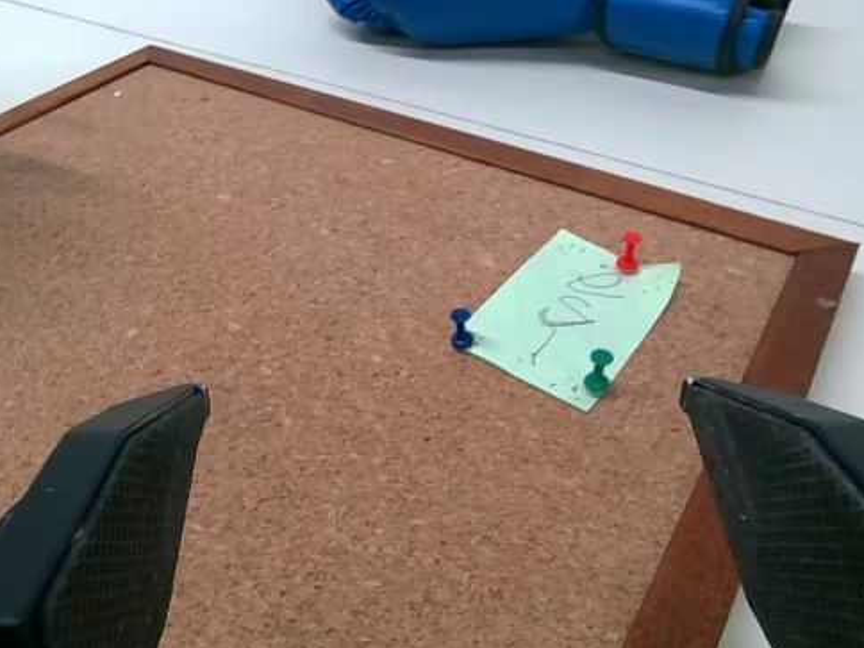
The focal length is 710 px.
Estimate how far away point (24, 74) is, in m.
0.45
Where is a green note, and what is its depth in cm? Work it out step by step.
Position in the image: (573, 320)
Endpoints: (512, 274), (639, 344)
Span in the image = √((639 - 512)² + (344 - 274)²) = 145 px
True span ≈ 5.1 cm
Distance from the camera = focal length × true span / span in the image = 710 × 5.1 / 145 = 25.0 cm
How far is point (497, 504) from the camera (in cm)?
19.2
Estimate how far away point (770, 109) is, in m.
0.37
